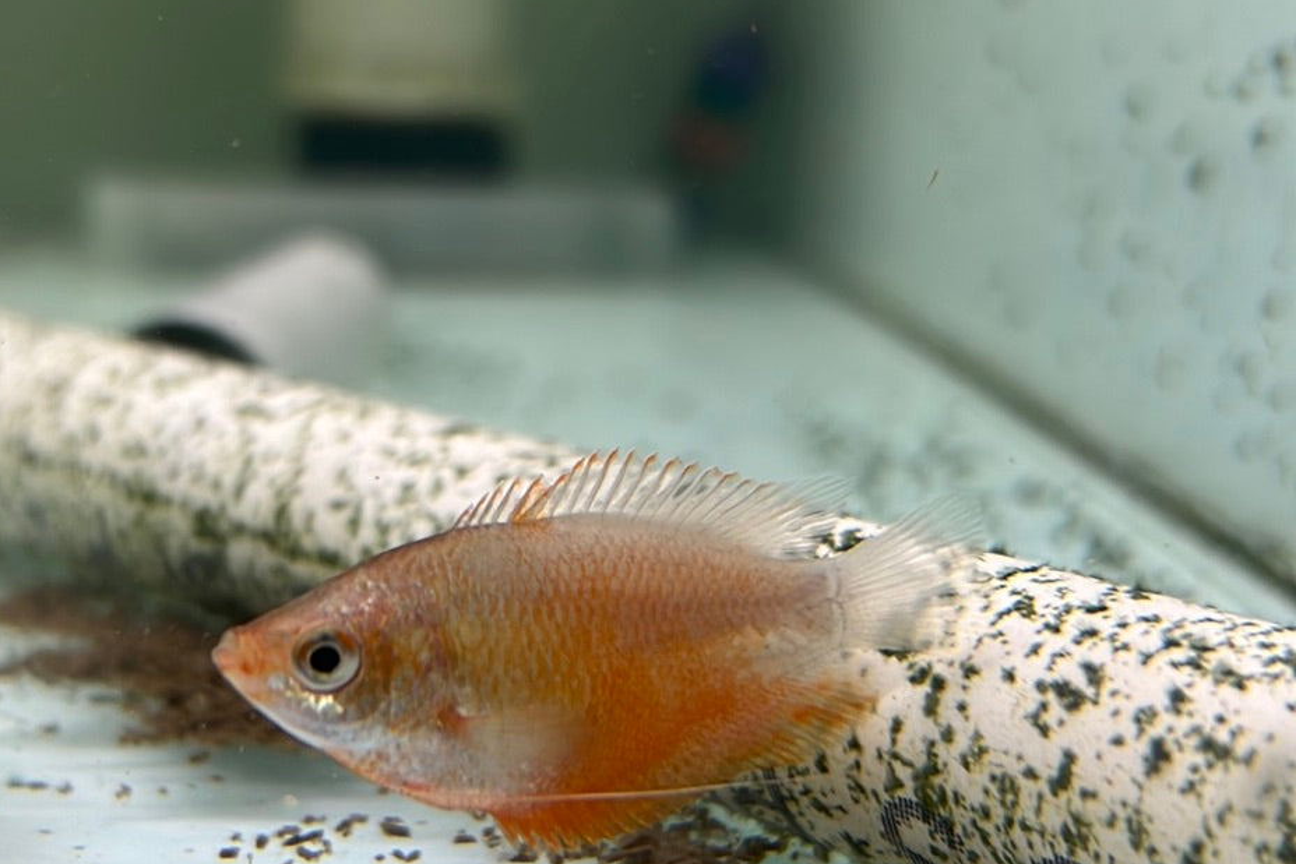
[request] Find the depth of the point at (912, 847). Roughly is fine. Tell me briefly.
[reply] About 17 centimeters from the camera.
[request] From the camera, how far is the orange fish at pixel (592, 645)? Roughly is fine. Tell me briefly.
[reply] Estimated at 15 centimeters.
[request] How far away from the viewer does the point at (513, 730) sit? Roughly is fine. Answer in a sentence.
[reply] Its depth is about 15 centimeters.
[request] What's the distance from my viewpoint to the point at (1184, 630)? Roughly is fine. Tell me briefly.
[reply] Depth: 17 centimeters.
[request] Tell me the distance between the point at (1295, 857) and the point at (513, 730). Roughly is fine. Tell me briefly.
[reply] 5 centimeters or so.
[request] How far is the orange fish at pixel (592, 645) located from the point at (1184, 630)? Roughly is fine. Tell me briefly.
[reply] Estimated: 5 centimeters.
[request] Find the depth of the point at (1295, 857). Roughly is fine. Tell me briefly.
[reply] Depth: 15 centimeters.
